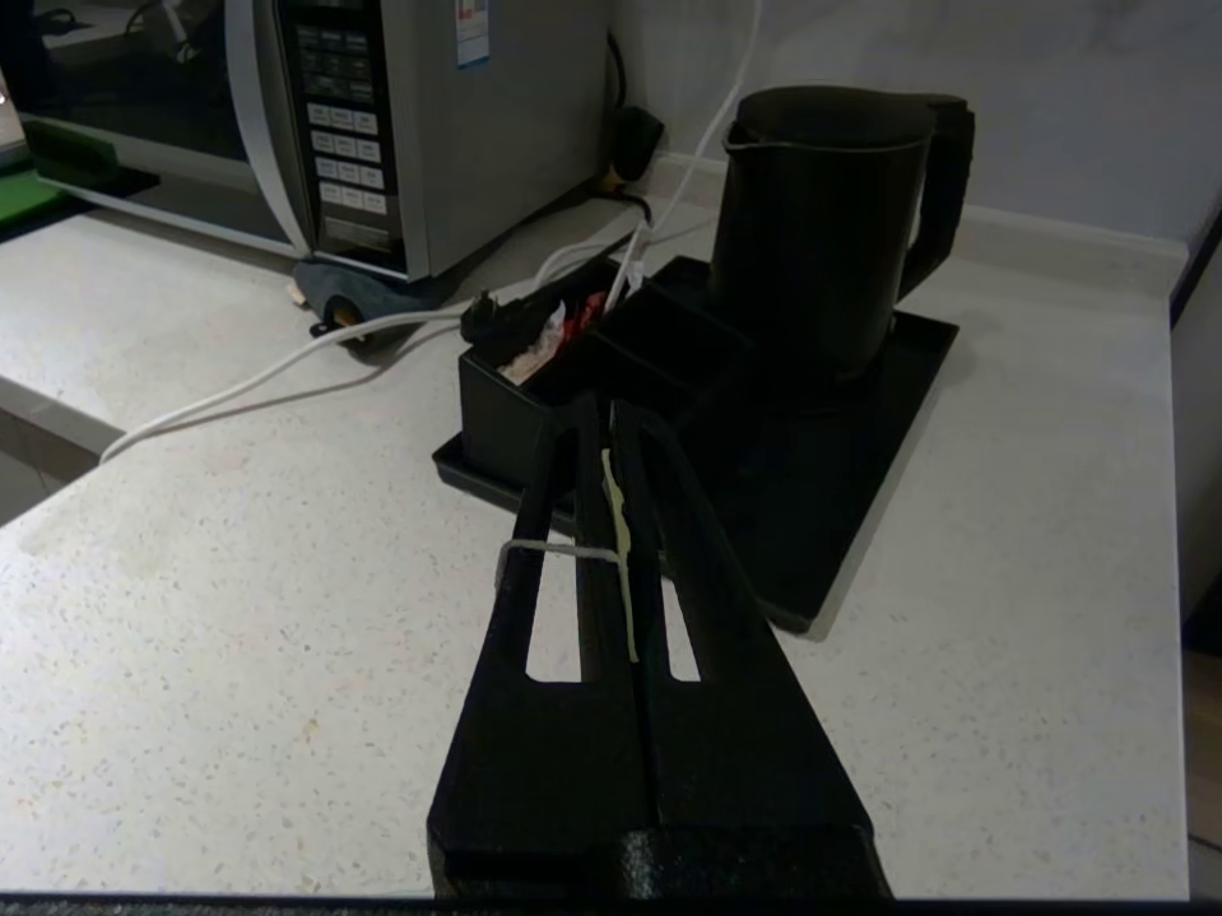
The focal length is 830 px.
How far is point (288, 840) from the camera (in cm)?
33.7
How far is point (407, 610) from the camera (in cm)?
43.4
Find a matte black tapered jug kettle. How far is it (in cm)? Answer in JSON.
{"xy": [845, 153], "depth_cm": 46.6}
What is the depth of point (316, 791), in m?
0.35
